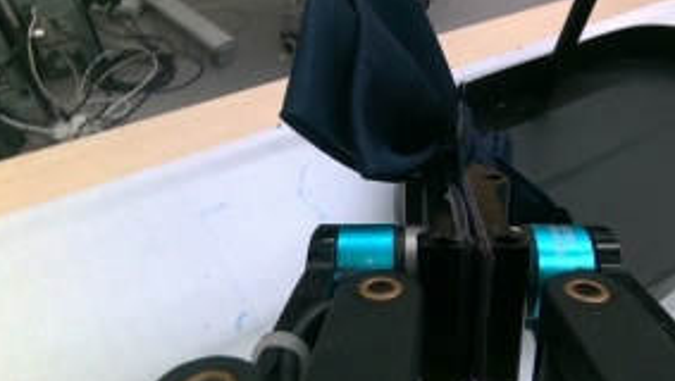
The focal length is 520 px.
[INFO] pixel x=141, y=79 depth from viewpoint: 147.4 cm.
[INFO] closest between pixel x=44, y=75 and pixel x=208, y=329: Pixel x=208, y=329.
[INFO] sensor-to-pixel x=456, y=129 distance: 11.5 cm.
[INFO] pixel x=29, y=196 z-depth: 31.2 cm.
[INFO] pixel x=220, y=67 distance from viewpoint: 153.6 cm.
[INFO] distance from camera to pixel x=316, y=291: 8.2 cm.
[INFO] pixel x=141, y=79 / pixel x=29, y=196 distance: 125.1 cm.
